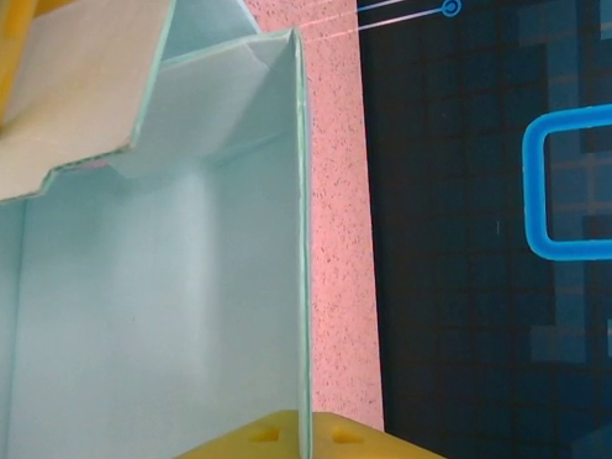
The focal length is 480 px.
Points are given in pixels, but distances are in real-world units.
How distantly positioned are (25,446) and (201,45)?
0.135 m

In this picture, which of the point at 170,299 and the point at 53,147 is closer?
the point at 53,147

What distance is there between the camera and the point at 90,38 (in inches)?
3.19

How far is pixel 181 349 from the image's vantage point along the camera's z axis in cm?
13.7

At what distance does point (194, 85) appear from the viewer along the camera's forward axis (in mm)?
110

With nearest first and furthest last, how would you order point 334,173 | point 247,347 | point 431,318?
point 247,347 < point 334,173 < point 431,318

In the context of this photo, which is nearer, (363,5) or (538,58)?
(538,58)

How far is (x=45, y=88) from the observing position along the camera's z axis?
0.081 metres

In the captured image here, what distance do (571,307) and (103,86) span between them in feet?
1.525

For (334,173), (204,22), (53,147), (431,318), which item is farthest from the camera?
(431,318)

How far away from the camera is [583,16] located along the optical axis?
42.5 cm

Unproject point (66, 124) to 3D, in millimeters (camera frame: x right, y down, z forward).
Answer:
(-37, -16, 76)

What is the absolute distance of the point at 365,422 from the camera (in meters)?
0.443

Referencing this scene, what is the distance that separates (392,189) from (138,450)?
1.331 ft

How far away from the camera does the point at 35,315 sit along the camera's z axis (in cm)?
15.5

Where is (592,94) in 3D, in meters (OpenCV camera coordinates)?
(0.248, -0.117, 0.424)

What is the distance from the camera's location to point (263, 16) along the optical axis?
1.022 ft

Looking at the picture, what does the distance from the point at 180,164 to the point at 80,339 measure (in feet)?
0.213

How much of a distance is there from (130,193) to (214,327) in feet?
0.163

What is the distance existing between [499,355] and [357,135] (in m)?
0.255

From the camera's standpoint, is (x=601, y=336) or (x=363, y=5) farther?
(x=363, y=5)

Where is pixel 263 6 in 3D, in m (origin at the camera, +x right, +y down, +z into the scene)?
(-0.027, -0.141, 0.313)

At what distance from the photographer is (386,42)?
0.495 m
